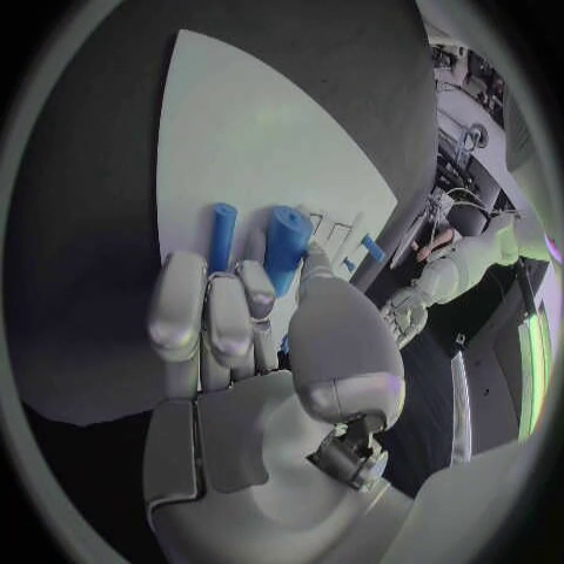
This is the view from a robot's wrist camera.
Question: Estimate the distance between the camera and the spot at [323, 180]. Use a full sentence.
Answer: Relative to the camera, the spot at [323, 180] sits at a depth of 12.8 cm.

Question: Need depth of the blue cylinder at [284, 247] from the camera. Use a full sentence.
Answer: From the lens, the blue cylinder at [284, 247] is about 11.1 cm away.

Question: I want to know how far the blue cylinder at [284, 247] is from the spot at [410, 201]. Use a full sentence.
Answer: The 3D distance between the blue cylinder at [284, 247] and the spot at [410, 201] comes to 46.1 cm.

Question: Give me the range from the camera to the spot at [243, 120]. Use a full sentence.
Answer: The depth of the spot at [243, 120] is 6.9 cm.

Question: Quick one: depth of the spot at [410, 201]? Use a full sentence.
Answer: Relative to the camera, the spot at [410, 201] sits at a depth of 33.3 cm.

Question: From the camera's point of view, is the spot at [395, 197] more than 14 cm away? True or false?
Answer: True

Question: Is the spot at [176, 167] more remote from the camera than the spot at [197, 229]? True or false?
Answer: False

